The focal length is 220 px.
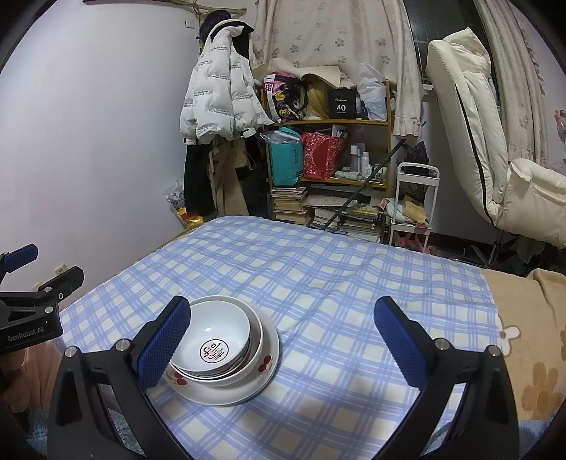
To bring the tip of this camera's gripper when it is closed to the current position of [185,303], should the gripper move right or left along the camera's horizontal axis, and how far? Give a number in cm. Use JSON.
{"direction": "left", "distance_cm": 4.8}

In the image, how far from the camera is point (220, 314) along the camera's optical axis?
0.912 feet

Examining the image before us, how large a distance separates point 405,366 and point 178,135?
1.589 m

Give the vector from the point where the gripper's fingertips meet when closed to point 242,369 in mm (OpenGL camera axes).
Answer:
(-46, -116, -81)

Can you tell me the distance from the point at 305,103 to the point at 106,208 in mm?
1275

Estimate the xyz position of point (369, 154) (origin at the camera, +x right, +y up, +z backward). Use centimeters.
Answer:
(51.1, 47.4, -114.8)

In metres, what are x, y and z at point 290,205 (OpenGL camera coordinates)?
(0.050, 0.173, -1.278)

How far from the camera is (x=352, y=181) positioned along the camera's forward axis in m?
1.080

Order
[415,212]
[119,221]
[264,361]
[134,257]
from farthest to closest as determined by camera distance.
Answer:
[134,257], [119,221], [415,212], [264,361]

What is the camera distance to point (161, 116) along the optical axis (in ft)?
3.646

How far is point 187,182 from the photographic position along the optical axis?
120.3cm

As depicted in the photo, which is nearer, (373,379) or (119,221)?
(373,379)

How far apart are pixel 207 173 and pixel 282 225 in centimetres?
75.9

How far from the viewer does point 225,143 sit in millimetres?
1182

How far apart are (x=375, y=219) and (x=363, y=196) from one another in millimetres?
148

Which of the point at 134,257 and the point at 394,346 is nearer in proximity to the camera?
the point at 394,346

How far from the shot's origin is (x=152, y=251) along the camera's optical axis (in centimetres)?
128.3

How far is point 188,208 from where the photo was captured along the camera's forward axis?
4.133 ft

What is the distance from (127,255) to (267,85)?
1.311 meters

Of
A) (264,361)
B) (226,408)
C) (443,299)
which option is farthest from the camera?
(443,299)

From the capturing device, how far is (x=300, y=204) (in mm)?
1257

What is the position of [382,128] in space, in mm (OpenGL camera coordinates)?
(587, 619, -1072)

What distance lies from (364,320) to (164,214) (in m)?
1.373

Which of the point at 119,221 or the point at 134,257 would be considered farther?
the point at 134,257

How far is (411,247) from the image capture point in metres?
1.085

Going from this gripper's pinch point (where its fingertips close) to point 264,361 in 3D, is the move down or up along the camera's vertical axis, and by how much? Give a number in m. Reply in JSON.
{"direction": "down", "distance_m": 0.140}

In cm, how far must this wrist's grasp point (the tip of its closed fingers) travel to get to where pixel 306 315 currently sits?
25.0
